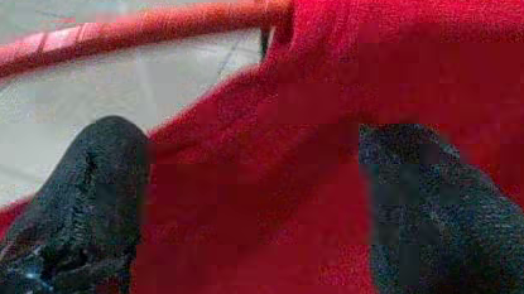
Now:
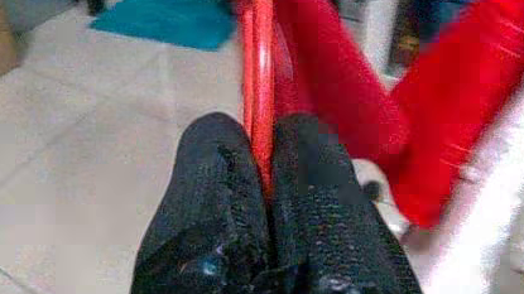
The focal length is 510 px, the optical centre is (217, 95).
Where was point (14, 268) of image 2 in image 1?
[17, 165]
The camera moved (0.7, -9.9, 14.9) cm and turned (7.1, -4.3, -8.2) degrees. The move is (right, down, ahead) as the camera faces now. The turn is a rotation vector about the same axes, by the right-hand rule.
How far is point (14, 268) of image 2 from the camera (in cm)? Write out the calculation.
Match in image 1: (17, 165)
Lens distortion: small
Corrected for the turn = (17, 165) rotated by (-7.1, 4.3, 8.2) degrees = (44, 201)
Disparity in y = 201 - 268 = -67 px
Pixels from centre = 201 - 95 = 106 px
Depth = (focal length * move down - pixels from centre * move ahead) / disparity = (510 * (-9.9) - 106 * 14.9) / (-67) = (-5049 - 1579.4) / (-67) = -6628.4 / (-67) = 98.9 cm
